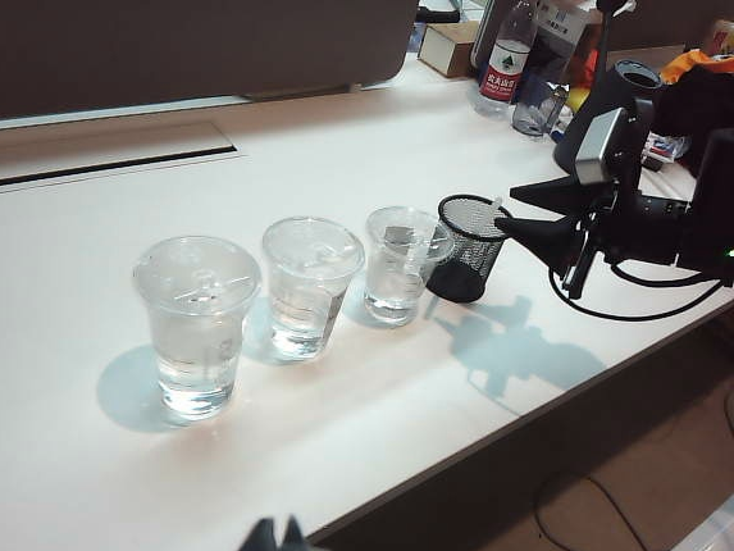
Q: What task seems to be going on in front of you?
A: A robot arm seems to be reaching for a thin stick in a mesh holder, perhaps to use it with the row of clear cups.
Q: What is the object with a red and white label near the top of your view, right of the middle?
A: A clear plastic water bottle
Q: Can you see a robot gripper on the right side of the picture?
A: Yes, a black one
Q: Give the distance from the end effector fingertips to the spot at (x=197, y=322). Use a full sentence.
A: The spot at (x=197, y=322) sits 34.3 centimetres from the gripper's fingertips.
